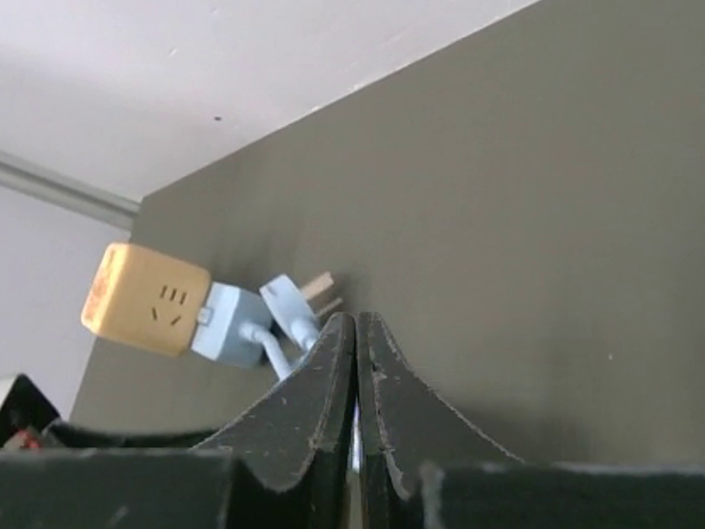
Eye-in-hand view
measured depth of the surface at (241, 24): 384 mm
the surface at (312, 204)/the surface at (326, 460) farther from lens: the surface at (312, 204)
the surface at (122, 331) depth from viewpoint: 365 mm
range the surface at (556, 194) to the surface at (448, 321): 69 mm
